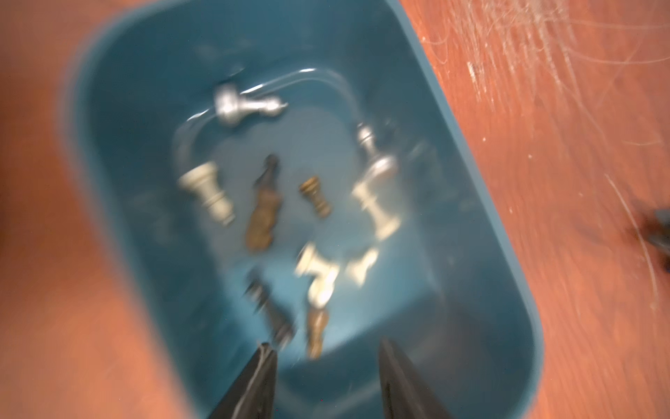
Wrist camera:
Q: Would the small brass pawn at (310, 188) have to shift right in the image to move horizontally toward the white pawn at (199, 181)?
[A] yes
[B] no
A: B
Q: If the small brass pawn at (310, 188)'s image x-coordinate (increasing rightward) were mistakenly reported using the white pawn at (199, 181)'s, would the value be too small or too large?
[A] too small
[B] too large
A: A
